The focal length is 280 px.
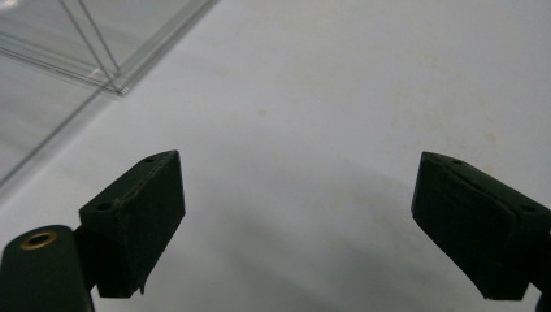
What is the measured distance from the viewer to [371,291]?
119mm

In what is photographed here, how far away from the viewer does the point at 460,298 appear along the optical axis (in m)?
0.12

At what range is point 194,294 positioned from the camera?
0.12 metres

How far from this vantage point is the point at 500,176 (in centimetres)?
15.1

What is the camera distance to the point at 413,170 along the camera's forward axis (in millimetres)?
152

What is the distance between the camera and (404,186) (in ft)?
0.48
